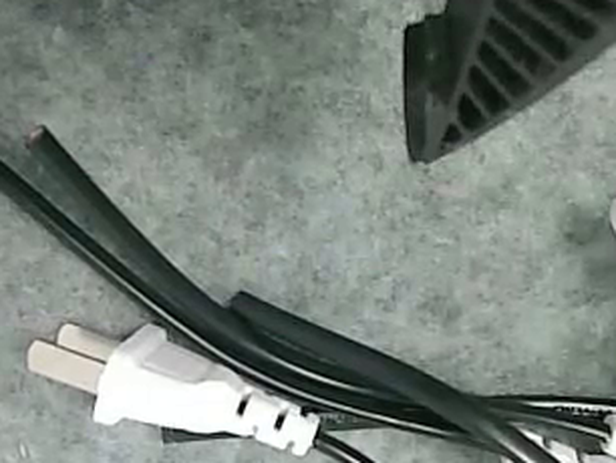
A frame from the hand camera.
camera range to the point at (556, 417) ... 18 centimetres
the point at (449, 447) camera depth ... 19 centimetres
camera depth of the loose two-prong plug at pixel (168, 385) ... 17 centimetres
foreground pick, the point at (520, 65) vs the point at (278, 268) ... The point at (520, 65)
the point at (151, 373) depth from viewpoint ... 17 centimetres
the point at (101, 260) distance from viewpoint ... 17 centimetres
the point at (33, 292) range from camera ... 18 centimetres
